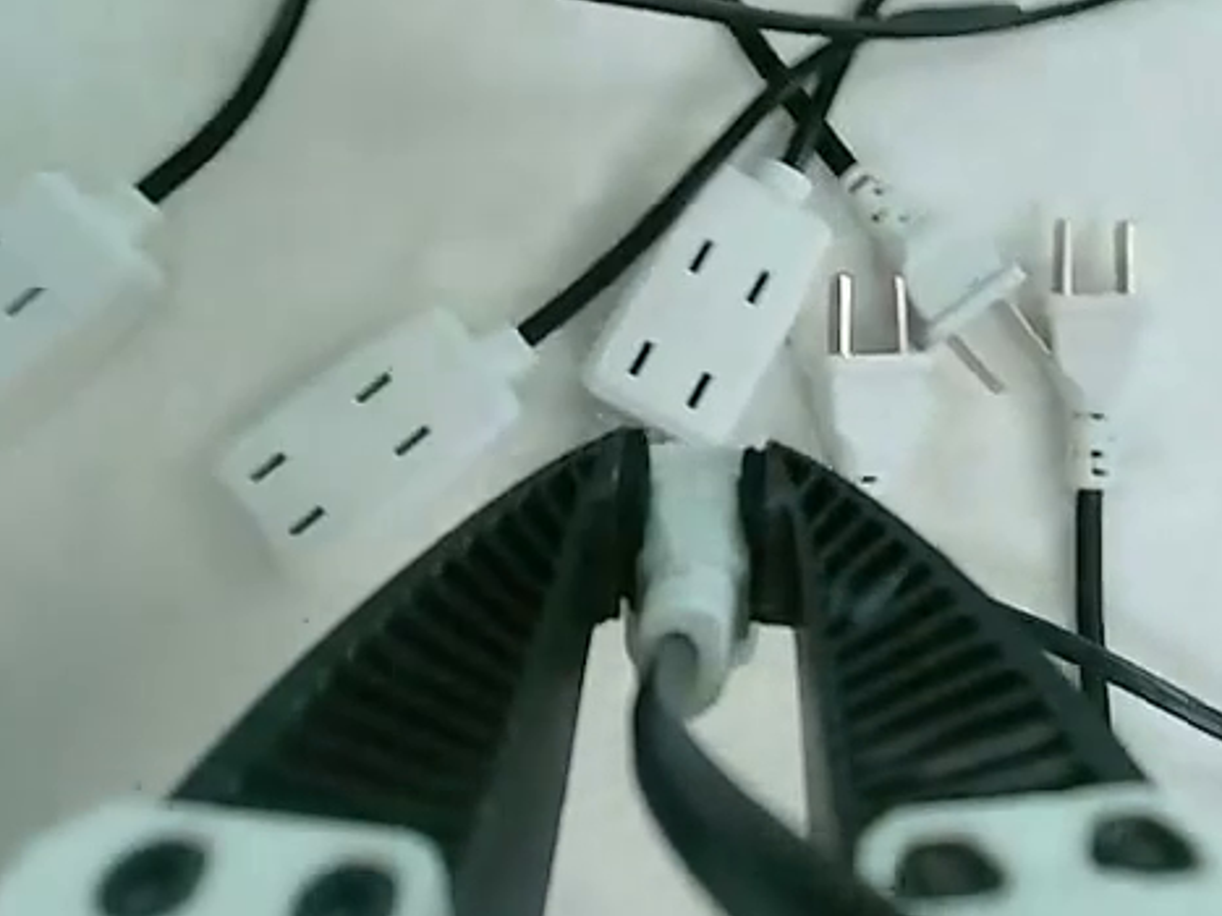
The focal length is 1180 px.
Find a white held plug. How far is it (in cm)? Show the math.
Location: (684, 584)
Endpoints: (636, 577), (748, 586)
Span in the image = sqrt((748 - 636)^2 + (586 - 577)^2) = 112 px
True span: about 1.2 cm
Distance from the camera = focal length * true span / span in the image = 1180 * 1.2 / 112 = 12.6 cm
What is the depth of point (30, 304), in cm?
20.2
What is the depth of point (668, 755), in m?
0.09
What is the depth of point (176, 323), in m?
0.22
